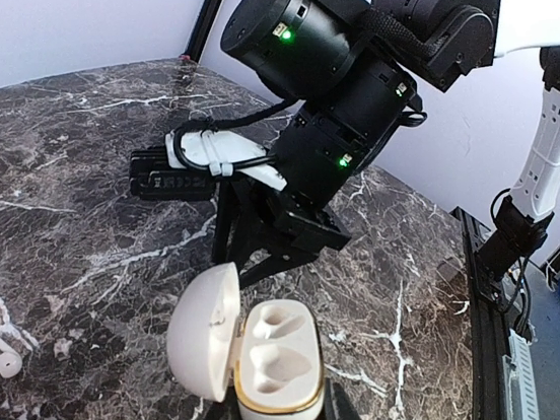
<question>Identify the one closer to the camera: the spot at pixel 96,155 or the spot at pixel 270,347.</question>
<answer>Pretty sure it's the spot at pixel 270,347.</answer>
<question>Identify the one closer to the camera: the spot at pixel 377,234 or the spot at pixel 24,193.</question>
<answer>Pretty sure it's the spot at pixel 24,193.</answer>
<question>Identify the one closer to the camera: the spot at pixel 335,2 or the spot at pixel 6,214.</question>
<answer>Pretty sure it's the spot at pixel 335,2.</answer>
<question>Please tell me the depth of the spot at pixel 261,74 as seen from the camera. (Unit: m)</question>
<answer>I'd estimate 0.182 m.</answer>
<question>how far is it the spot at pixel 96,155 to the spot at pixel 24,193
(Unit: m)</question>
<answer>Around 0.100 m, point to point.</answer>
